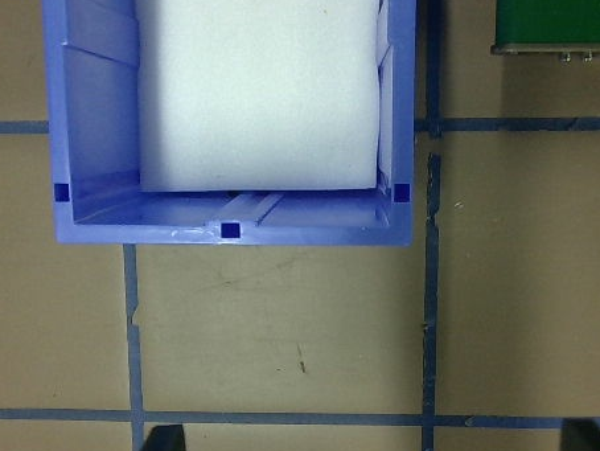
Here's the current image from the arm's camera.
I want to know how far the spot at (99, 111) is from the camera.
around 14.9 inches
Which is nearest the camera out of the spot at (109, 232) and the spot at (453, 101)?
the spot at (109, 232)
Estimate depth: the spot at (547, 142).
around 17.7 inches
